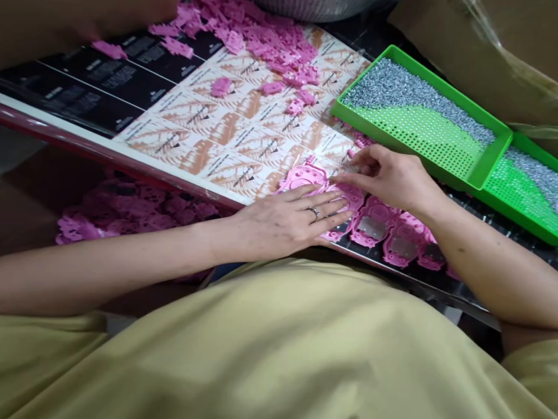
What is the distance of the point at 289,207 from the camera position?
0.743ft

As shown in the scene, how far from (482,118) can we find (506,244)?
0.844 feet

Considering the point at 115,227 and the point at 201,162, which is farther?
the point at 115,227

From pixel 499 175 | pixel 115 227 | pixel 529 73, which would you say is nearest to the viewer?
pixel 529 73

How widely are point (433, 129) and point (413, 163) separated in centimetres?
14.6

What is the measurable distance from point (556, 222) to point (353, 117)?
1.367 feet

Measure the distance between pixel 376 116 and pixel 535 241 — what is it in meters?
0.378

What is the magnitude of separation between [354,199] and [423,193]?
0.281 feet

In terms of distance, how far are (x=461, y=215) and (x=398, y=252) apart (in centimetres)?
10.7

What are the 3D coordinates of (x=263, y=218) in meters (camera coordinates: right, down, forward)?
(-0.013, 0.010, 0.220)

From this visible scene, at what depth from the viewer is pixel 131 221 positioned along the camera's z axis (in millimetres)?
660

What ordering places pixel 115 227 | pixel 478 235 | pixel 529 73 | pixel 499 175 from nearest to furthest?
pixel 478 235
pixel 529 73
pixel 499 175
pixel 115 227

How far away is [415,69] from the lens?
0.850ft

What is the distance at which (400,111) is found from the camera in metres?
0.274

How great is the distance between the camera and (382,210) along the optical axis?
0.279 meters

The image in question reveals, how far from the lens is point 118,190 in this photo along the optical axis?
658 mm

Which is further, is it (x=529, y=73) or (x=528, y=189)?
(x=528, y=189)

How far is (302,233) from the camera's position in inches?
8.68

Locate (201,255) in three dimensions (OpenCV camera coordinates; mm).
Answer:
(-62, 51, 213)

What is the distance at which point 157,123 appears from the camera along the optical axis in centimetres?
25.7

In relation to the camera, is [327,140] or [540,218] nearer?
[327,140]

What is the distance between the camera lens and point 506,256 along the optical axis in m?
0.177

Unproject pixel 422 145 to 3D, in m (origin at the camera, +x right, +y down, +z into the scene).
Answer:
(0.200, -0.116, 0.277)
